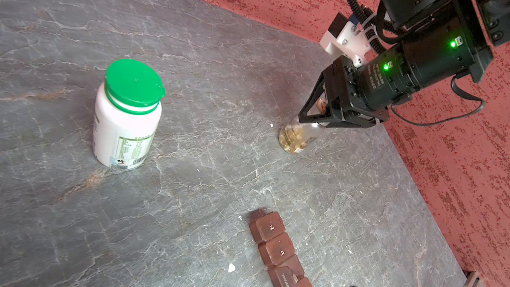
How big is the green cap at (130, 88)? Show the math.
Physical size ≈ 4.1 cm
Opposite edges: (118, 108), (146, 65)
Size in pixels = √((146 − 118)² + (108 − 65)²) = 51 px
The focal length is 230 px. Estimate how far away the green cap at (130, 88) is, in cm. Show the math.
Distance from the camera = focal length × physical size / size in pixels = 230 × 4.1 / 51 = 18.5 cm
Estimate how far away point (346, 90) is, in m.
0.27
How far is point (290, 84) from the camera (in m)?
0.51
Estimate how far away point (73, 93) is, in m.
0.26
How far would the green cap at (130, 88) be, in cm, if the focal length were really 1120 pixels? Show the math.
Distance from the camera = focal length × physical size / size in pixels = 1120 × 4.1 / 51 = 90.0 cm
